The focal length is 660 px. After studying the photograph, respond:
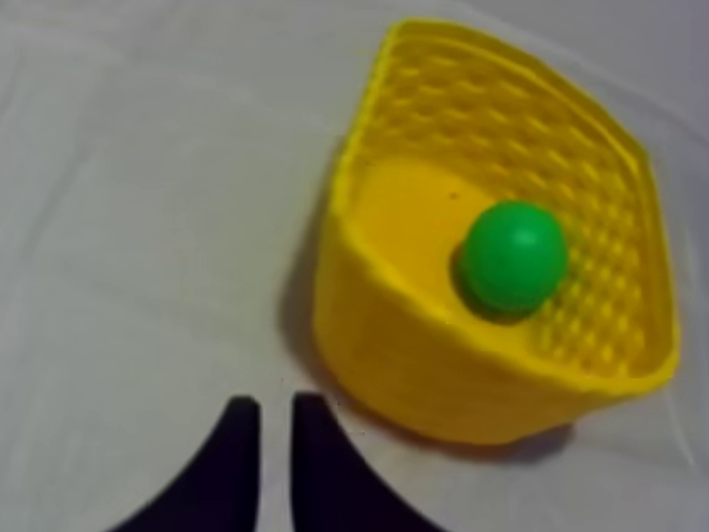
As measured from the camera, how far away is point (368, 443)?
0.990 feet

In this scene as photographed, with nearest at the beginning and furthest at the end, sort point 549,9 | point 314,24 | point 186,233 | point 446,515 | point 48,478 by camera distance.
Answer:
point 48,478
point 446,515
point 186,233
point 314,24
point 549,9

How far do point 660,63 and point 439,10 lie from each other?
24.8 cm

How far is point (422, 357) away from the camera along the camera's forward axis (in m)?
0.252

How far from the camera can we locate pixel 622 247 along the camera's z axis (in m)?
0.354

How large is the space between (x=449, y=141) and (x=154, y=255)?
202 millimetres

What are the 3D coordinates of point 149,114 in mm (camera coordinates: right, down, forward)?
(-121, -91, 371)

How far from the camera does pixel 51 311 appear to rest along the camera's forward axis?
0.920 feet

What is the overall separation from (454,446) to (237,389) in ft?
0.373

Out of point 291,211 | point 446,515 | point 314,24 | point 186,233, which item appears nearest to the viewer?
point 446,515

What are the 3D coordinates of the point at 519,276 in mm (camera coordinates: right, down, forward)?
(88, 5, 342)

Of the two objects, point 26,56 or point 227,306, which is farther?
point 26,56

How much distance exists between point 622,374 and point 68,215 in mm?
289

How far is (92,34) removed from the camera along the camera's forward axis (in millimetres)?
393

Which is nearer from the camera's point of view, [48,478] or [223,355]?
[48,478]

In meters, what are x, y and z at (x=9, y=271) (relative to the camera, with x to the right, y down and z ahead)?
(-0.164, 0.002, 0.283)

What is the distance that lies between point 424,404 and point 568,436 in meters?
0.122

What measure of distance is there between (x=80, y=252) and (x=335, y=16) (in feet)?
0.990

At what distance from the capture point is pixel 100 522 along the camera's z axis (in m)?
0.232

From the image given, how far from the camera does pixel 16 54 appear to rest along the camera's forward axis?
360mm

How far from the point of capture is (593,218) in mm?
386

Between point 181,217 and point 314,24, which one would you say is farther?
point 314,24

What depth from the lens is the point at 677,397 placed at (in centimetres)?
40.7
